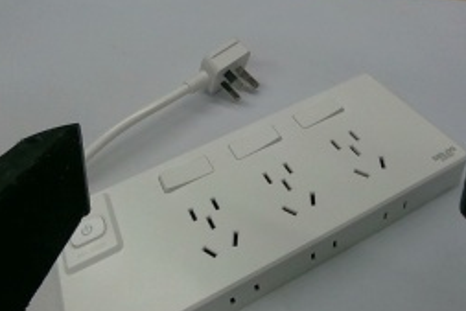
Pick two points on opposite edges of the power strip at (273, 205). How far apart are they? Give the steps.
Real size ≈ 20.9 cm
Edge pixels: (63, 299), (438, 132)
Size in the image = √((438 - 63)² + (299 - 132)²) = 411 px
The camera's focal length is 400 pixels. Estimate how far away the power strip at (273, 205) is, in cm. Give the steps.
Distance from the camera = focal length × real size / size in the image = 400 × 20.9 / 411 = 20.3 cm
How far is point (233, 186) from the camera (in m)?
0.214
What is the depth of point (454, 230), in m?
0.205
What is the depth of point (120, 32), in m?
0.396
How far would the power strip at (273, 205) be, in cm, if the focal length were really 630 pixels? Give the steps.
Distance from the camera = focal length × real size / size in the image = 630 × 20.9 / 411 = 32.0 cm
